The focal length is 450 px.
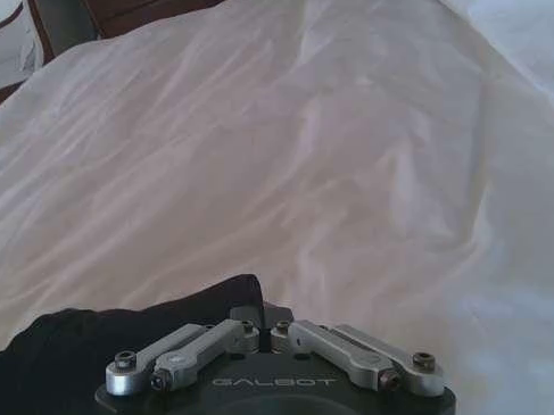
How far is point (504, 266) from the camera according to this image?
1.048 ft

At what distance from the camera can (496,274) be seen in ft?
1.035

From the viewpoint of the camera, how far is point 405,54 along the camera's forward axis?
0.649m

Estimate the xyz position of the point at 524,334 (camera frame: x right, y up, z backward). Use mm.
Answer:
(149, -77, -281)

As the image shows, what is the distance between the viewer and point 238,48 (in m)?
0.904

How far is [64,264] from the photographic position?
1.589ft

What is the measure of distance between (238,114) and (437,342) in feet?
1.493

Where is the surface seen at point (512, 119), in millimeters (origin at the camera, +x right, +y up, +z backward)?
(254, 95, -506)

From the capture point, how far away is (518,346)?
0.276 metres

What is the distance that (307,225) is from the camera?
438 millimetres

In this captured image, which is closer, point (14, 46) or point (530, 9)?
point (530, 9)

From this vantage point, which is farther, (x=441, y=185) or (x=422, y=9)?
(x=422, y=9)

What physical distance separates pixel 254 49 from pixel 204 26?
0.335 m

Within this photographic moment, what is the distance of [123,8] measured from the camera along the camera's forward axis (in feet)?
8.956

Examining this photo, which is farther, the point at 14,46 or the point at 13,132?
the point at 14,46

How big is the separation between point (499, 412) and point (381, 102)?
395 millimetres

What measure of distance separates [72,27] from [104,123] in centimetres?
251.1

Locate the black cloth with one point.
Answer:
[50, 381]
